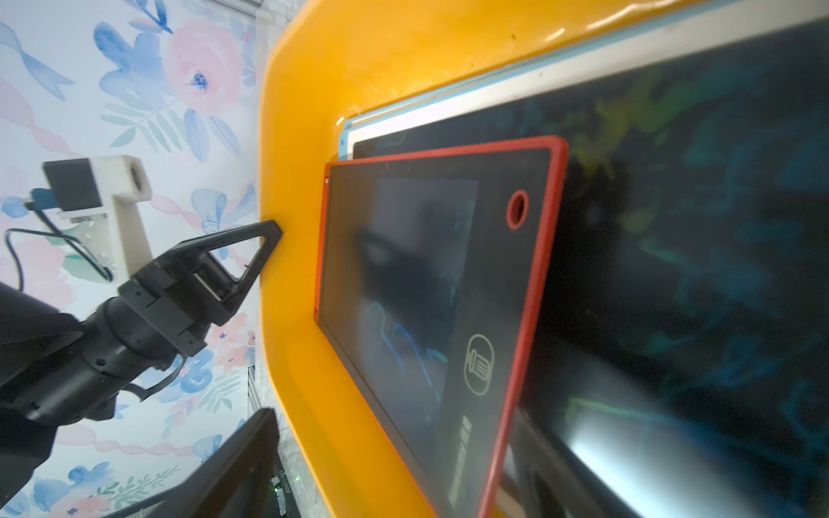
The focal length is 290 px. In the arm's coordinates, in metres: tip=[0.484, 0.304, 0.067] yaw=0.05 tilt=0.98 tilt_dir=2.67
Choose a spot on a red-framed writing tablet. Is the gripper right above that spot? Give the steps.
Red-framed writing tablet: at (430, 279)
Spot straight below the gripper: (470, 391)
Gap right in the picture ≈ -0.031 m
Gap up in the picture ≈ 0.040 m
Picture right, in the arm's axes = (cos(yaw), sin(yaw)) = (cos(0.05), sin(0.05)) = (0.999, 0.050)
Picture up, in the arm's axes = (-sin(yaw), cos(yaw)) = (-0.050, 0.999)
Move = gap right × picture right + gap up × picture up = -0.031 × (0.999, 0.050) + 0.040 × (-0.050, 0.999) = (-0.033, 0.038) m
Target = tip + move = (0.484, 0.304) + (-0.033, 0.038) = (0.451, 0.342) m
Length of the move = √((-0.033)² + 0.038²) = 0.050 m
Lined up (within 0.02 m)? 0.050 ≥ 0.02, so no
